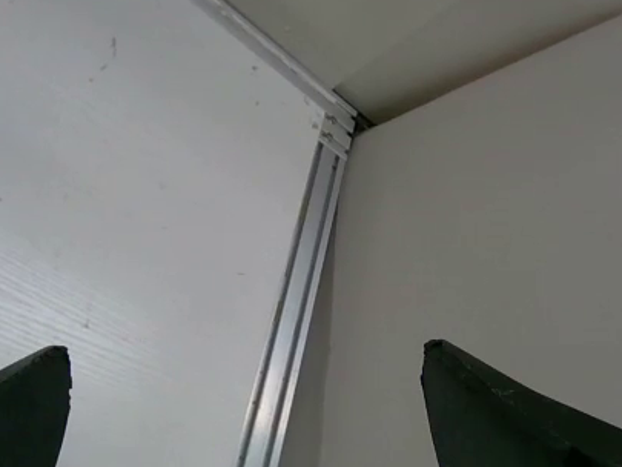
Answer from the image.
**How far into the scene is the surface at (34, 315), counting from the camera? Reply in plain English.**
I'd say 464 mm.

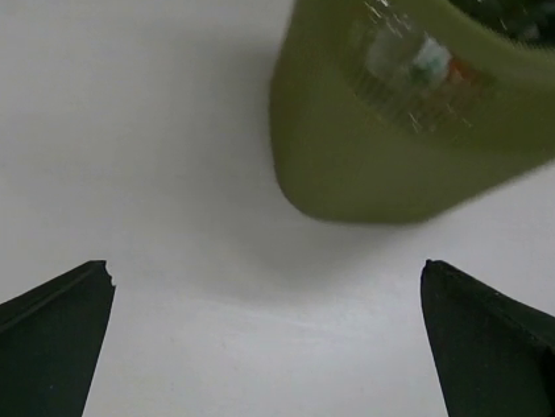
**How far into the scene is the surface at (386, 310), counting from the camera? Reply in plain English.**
I'd say 489 mm.

